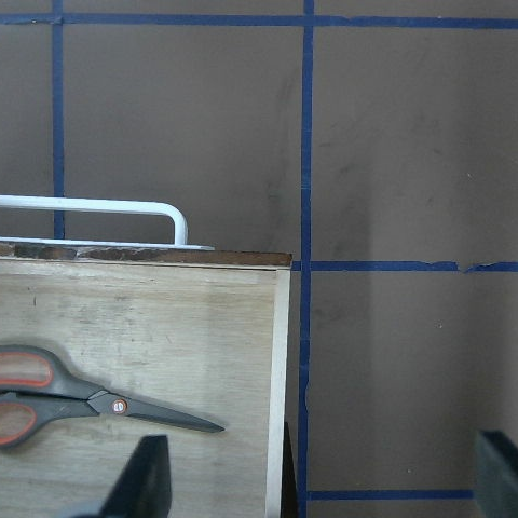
the scissors located at (42, 393) horizontal side vs hand:
left
fingertip approach distance the scissors located at (42, 393) (centimetres):
21.5
